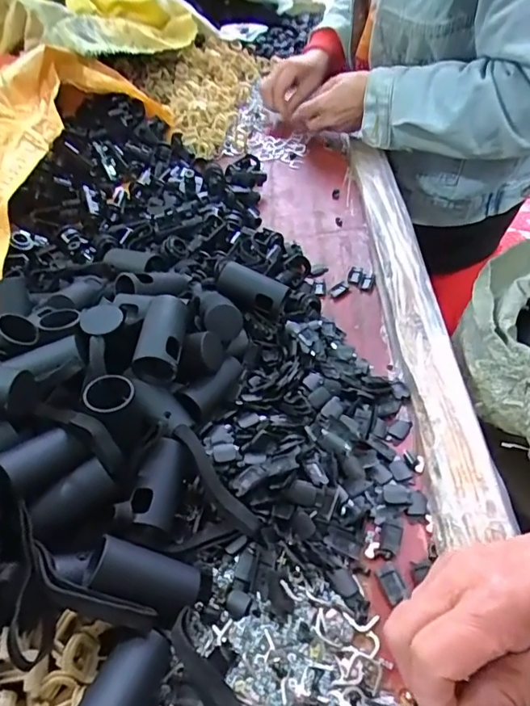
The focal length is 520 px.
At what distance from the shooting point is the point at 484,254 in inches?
32.31

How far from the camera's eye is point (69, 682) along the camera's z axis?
0.280m

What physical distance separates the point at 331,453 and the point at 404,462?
0.056 meters

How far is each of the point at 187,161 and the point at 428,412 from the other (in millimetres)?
510

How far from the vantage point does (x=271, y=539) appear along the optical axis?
0.327 m

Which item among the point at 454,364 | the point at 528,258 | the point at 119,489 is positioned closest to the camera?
the point at 119,489

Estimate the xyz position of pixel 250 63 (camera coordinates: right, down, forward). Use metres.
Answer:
(-0.027, -0.526, 0.941)

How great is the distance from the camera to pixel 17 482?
0.308m

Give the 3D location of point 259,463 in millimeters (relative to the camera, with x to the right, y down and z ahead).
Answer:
(-4, 76, 359)

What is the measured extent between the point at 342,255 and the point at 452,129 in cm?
19.2

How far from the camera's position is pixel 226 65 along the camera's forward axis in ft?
2.953

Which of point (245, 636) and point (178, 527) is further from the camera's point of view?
point (178, 527)

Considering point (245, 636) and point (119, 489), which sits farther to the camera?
point (119, 489)

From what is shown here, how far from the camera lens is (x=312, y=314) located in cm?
46.8

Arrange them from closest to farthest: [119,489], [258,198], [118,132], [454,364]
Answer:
1. [119,489]
2. [454,364]
3. [258,198]
4. [118,132]

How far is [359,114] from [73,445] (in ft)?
1.863

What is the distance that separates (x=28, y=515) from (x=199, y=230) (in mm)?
361

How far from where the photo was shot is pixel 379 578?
322 mm

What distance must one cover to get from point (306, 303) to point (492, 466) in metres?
0.207

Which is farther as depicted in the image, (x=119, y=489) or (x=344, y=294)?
(x=344, y=294)

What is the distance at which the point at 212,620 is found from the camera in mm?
309

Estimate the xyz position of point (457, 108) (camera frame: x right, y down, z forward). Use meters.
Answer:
(0.214, -0.271, 0.574)

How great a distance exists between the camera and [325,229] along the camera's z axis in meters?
0.604
